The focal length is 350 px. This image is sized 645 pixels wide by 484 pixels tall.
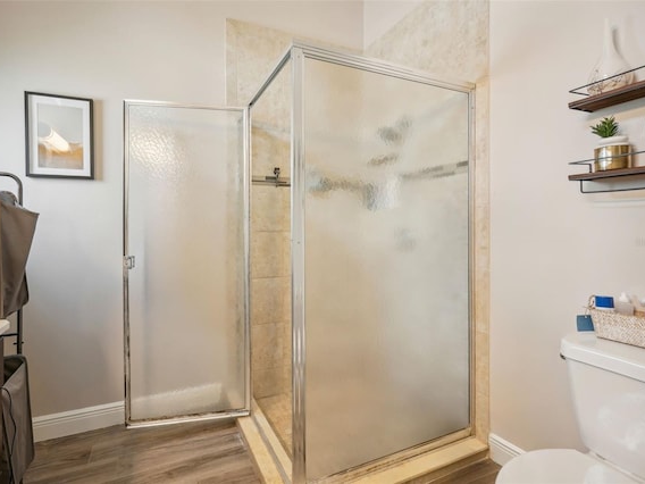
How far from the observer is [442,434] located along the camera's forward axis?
1728 mm

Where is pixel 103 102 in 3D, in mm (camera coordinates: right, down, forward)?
(-1222, -776, 1914)

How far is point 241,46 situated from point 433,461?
253cm

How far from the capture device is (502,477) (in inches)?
39.5

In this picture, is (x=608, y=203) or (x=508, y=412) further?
(x=508, y=412)

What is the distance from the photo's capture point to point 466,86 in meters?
1.74

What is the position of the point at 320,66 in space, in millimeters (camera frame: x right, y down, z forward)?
(-9, -691, 1376)

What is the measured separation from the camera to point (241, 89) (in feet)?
7.24

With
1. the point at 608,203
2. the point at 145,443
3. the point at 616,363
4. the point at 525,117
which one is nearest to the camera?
the point at 616,363

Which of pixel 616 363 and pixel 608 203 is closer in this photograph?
pixel 616 363

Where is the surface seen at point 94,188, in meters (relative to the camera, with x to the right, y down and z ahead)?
(-1.27, -0.30, 1.91)

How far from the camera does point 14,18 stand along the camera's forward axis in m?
1.73

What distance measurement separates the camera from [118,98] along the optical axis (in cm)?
195

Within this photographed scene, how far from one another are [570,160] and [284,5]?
2.00m

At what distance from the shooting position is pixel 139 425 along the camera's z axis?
1.86m

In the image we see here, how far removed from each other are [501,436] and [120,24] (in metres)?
2.93

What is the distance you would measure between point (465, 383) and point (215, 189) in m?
1.71

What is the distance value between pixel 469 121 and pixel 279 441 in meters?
1.83

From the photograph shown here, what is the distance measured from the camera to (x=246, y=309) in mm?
2085

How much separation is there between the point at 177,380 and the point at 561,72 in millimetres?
2365

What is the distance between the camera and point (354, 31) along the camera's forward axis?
2624 mm

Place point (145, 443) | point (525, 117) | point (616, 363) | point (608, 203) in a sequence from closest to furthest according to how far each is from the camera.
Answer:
point (616, 363), point (608, 203), point (525, 117), point (145, 443)

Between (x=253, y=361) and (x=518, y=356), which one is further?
(x=253, y=361)
